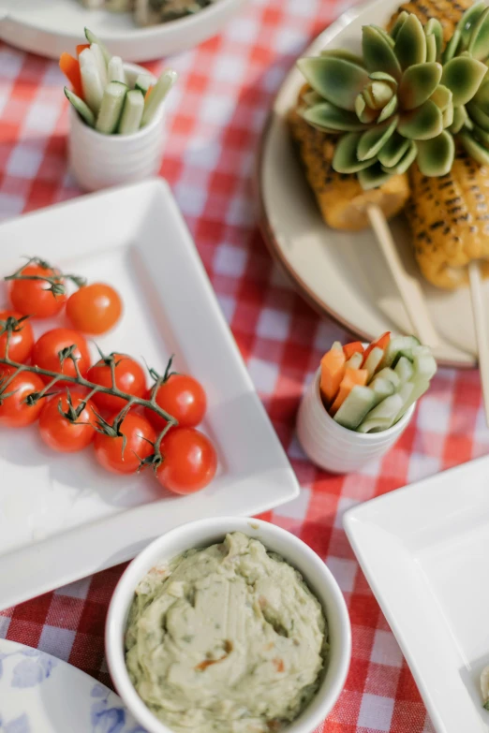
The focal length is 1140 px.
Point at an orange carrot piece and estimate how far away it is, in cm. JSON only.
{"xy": [332, 373], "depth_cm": 54.4}
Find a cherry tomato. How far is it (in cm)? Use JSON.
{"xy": [186, 461], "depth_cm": 56.2}
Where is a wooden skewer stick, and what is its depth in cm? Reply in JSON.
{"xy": [403, 281], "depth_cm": 60.6}
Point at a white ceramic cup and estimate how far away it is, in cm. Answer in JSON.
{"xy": [114, 151], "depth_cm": 60.3}
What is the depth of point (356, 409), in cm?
54.4
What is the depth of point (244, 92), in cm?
68.7
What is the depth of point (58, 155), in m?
0.66
